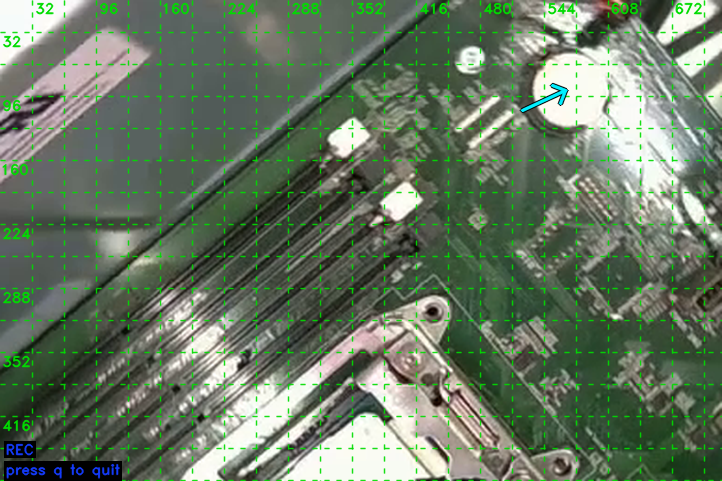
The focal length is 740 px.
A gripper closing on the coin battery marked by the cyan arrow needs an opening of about 0.9 inches.
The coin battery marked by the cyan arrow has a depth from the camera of 7.7 inches.
